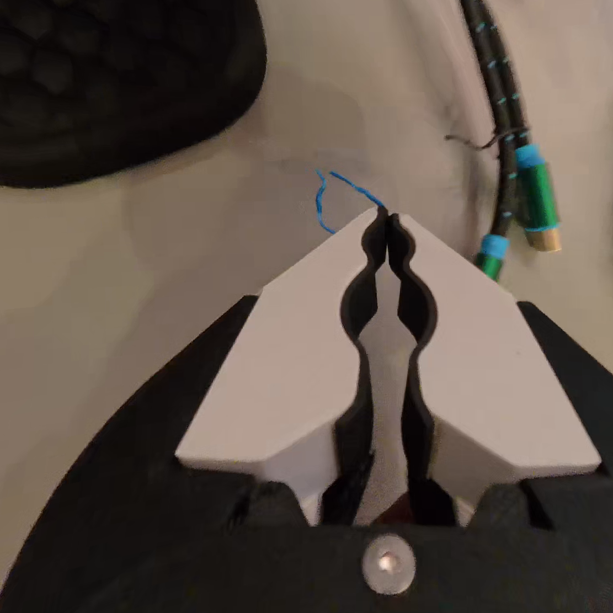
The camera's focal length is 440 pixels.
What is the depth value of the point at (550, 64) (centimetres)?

It's about 17.7 cm away.

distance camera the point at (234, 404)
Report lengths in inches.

3.0 in or so.

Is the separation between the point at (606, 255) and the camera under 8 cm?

No

